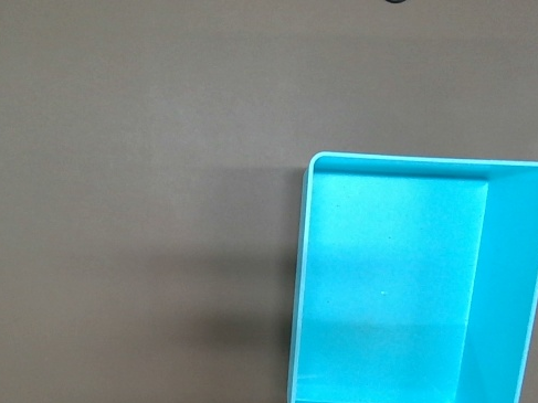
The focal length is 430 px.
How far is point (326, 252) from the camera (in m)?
0.528
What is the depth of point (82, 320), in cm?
55.3
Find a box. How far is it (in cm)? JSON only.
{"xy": [421, 256], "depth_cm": 52.6}
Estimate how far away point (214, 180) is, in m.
0.517
